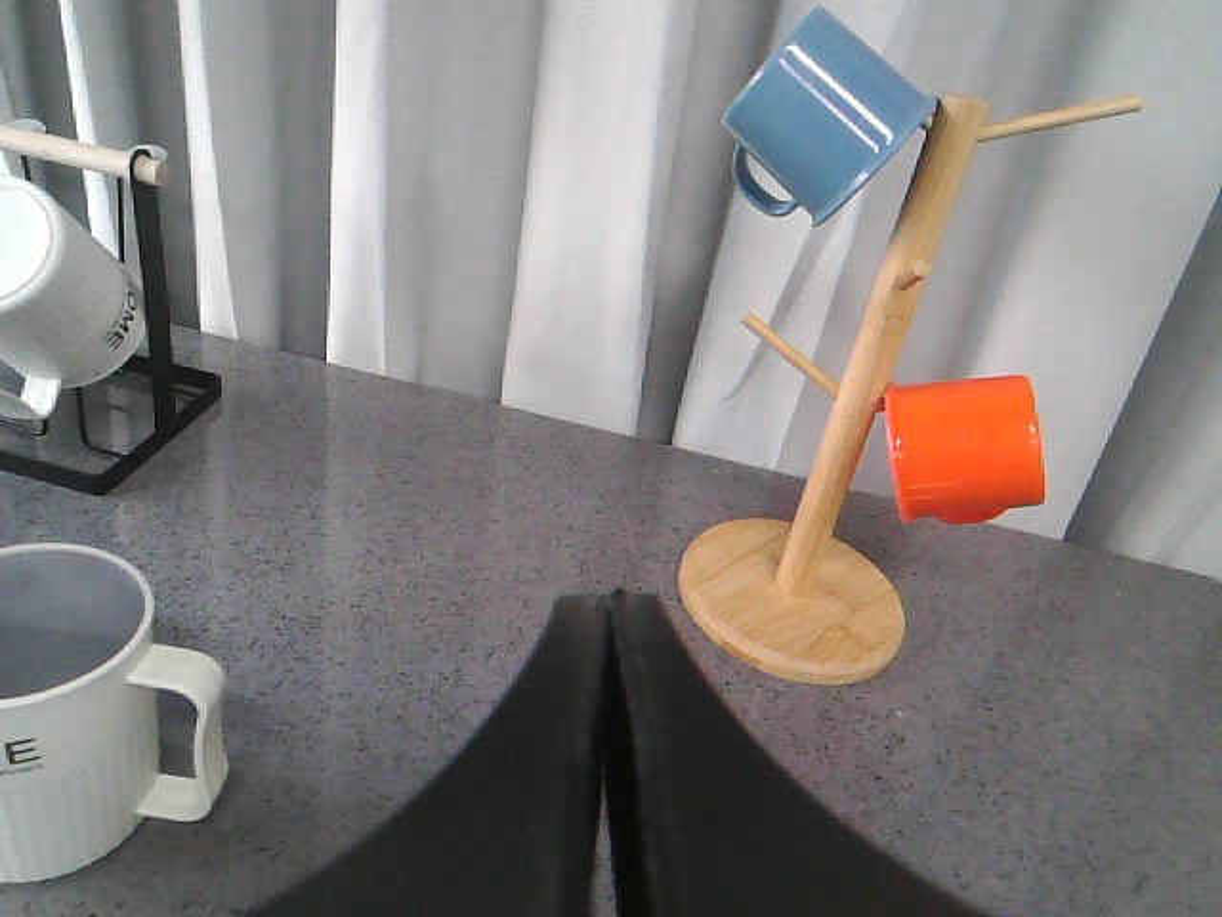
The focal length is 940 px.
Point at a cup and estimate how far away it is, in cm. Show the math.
Position in the image: (83, 610)
Endpoints: (113, 556), (113, 847)
Size in the image = 847 − 556 = 291 px
True size ≈ 11.0 cm
Distance from the camera = focal length × true size / size in the image = 940 × 11.0 / 291 = 35.5 cm
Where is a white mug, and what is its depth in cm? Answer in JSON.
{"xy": [69, 297], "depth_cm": 47.0}
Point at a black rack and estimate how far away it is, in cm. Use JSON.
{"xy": [146, 402], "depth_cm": 60.9}
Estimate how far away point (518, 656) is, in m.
0.484
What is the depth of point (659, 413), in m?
0.711
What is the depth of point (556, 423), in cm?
68.9
